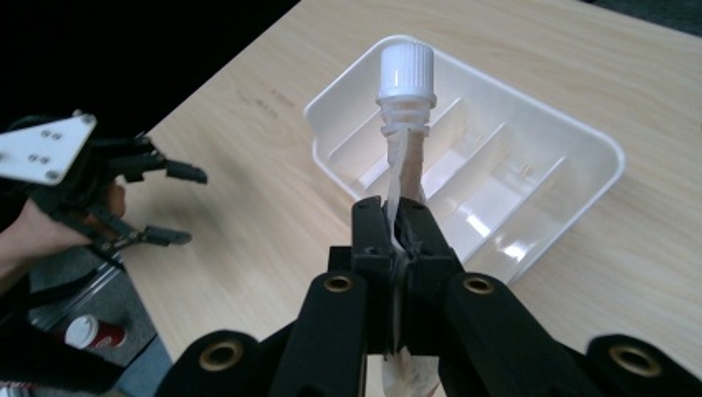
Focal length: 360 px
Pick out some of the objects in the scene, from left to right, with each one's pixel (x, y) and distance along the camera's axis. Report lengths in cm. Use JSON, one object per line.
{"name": "red paper cup", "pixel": [90, 331], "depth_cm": 101.1}
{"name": "white plastic tray", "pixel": [505, 172], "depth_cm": 34.4}

